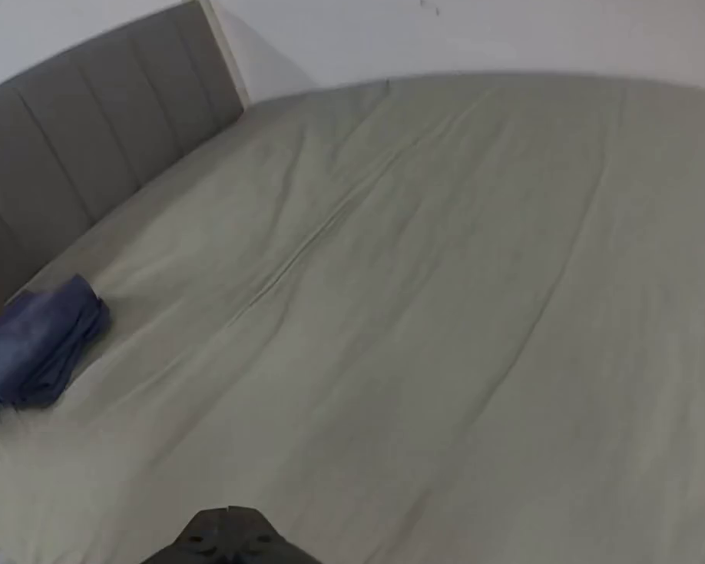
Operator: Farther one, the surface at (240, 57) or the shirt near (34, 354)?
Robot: the surface at (240, 57)
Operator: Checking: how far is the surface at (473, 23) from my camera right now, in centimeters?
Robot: roughly 90.5 cm
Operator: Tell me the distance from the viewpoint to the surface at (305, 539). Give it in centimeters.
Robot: roughly 23.6 cm
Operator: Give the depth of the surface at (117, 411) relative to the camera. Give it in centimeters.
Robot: roughly 34.4 cm
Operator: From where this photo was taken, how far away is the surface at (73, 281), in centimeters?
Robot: roughly 45.7 cm
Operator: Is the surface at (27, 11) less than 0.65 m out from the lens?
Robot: no
